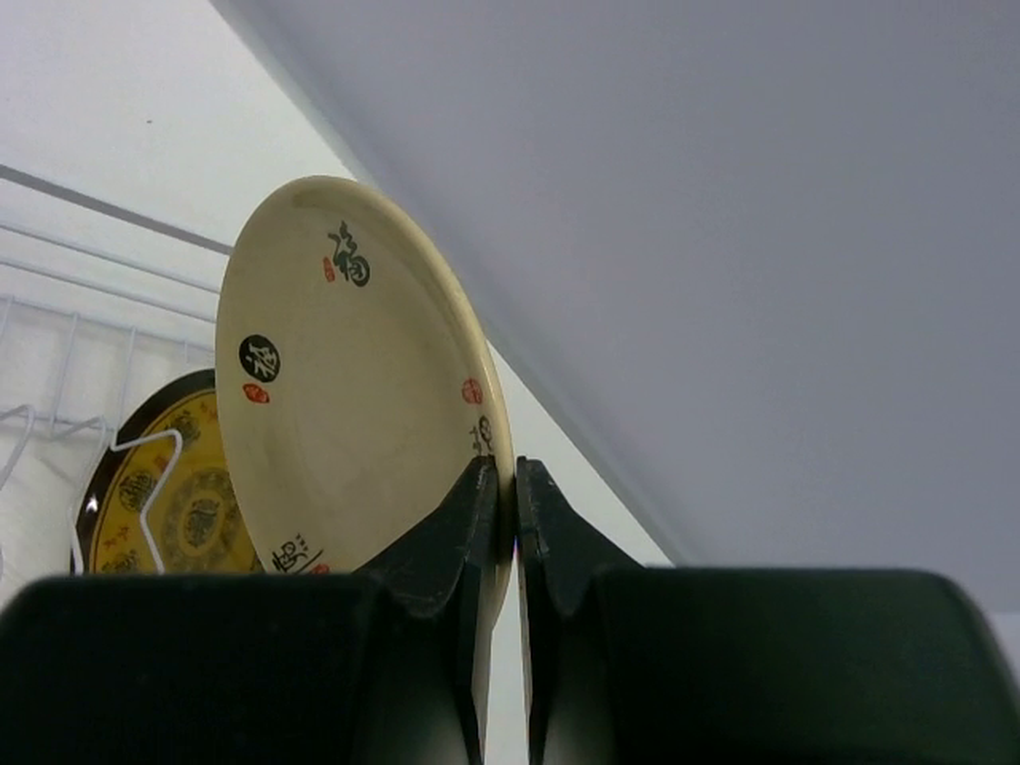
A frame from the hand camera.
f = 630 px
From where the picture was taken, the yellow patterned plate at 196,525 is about 319 millimeters away.
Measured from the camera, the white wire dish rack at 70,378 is 354 millimeters away.
